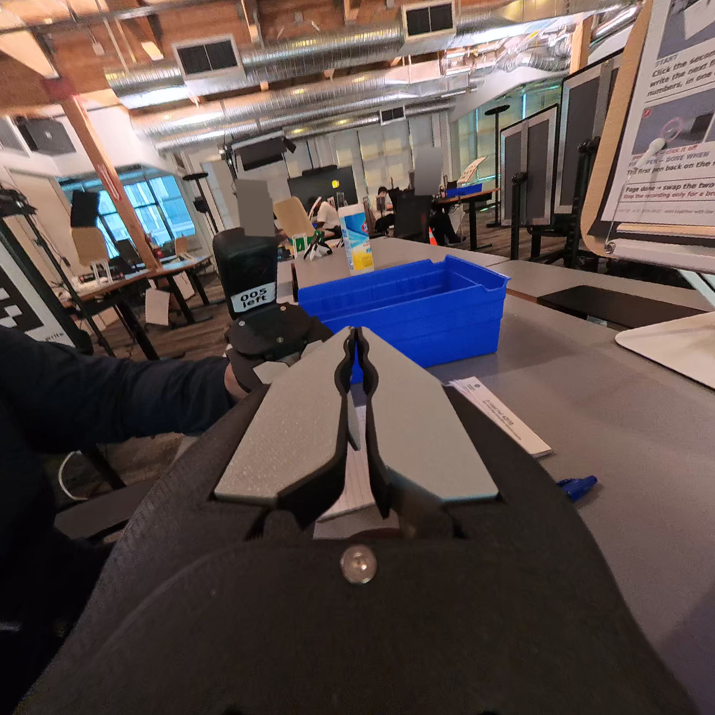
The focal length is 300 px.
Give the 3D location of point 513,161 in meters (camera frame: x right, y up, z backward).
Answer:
(0.529, 0.665, -1.017)

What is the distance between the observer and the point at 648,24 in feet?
0.883

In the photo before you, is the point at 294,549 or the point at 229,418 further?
the point at 229,418

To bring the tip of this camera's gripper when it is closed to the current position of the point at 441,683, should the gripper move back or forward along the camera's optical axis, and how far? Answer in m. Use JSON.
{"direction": "back", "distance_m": 0.114}

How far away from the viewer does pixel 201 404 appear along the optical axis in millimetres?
375

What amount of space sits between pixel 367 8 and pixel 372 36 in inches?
21.18

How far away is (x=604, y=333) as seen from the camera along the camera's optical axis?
0.398 m

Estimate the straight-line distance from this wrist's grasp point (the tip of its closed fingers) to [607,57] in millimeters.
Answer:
949

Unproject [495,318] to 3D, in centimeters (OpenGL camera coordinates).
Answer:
(17.4, 5.0, -38.0)

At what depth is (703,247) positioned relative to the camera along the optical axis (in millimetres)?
247

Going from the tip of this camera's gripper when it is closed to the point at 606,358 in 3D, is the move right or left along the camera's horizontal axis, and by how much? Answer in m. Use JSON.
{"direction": "right", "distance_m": 0.290}

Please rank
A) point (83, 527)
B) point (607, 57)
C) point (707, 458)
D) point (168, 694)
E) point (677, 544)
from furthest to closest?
point (607, 57), point (83, 527), point (707, 458), point (677, 544), point (168, 694)

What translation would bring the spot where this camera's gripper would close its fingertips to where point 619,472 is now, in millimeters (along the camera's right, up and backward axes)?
(196, -101, -72)

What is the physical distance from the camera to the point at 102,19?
2865 mm

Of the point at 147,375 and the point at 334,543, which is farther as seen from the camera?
the point at 147,375

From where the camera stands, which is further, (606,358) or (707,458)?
(606,358)

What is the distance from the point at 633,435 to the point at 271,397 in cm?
30.6

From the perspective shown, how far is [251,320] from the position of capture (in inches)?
10.87

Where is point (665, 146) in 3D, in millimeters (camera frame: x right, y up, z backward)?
(278, 191, -271)

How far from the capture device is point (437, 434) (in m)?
0.078

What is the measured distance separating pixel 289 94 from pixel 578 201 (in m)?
5.762

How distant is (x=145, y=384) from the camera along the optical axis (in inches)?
15.50

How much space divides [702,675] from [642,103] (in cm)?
42.7

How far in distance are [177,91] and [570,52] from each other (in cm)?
589.2

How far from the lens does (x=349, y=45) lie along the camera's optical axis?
3593mm

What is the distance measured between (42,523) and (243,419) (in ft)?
1.342

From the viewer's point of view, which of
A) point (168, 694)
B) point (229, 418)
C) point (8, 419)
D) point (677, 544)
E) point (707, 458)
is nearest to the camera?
point (168, 694)
